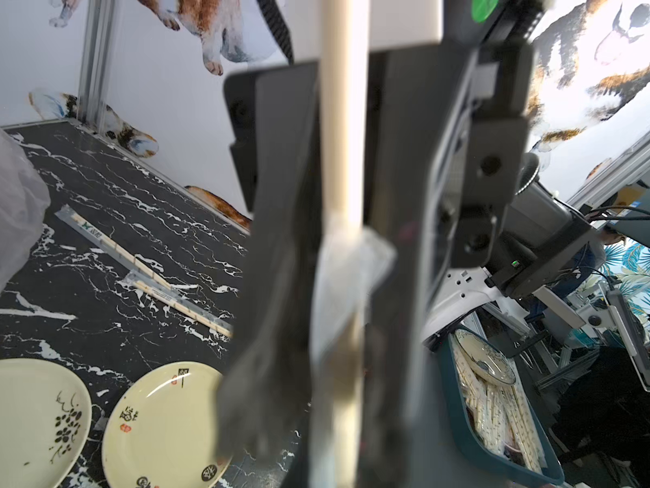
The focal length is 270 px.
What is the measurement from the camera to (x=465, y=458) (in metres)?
0.577

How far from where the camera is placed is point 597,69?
0.467 metres

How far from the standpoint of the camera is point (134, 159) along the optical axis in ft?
2.194

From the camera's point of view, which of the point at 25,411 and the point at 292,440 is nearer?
the point at 25,411

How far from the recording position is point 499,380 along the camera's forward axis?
0.686 m

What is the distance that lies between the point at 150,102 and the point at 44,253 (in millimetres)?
396

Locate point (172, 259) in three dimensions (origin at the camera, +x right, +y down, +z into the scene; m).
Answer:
(-0.282, 0.027, 0.525)

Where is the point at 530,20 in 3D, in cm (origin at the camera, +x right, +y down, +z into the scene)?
(9.2, -9.4, 11.5)

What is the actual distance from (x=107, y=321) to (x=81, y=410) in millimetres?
116

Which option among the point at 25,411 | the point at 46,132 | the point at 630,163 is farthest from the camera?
the point at 46,132

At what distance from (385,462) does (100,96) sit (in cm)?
87.9

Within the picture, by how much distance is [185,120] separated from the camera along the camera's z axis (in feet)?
2.146

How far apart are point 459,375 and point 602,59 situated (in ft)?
2.151

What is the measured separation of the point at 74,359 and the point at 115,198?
1.001ft

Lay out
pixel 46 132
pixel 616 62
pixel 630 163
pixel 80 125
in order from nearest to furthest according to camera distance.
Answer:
pixel 616 62
pixel 630 163
pixel 46 132
pixel 80 125

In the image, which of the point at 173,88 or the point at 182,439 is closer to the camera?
the point at 182,439

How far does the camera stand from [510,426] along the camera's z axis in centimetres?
62.1

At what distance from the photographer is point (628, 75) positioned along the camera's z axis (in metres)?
0.461

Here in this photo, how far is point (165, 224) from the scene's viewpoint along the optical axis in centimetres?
57.1

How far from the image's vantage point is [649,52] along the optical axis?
44.2 cm

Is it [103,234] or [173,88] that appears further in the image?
[173,88]

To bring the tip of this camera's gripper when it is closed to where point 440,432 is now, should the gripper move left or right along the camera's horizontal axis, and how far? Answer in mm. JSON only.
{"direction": "right", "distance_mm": 249}

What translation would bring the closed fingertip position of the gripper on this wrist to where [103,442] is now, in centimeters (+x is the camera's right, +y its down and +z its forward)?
(-24.0, 15.0, 21.1)

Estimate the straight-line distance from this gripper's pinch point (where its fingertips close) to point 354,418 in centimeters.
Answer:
3.4

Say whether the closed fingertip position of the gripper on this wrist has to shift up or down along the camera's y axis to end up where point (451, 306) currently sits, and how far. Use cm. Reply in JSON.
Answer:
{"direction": "down", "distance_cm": 3.8}

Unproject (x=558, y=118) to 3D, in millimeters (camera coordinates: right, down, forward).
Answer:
(464, -232, 512)

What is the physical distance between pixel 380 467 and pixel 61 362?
442 millimetres
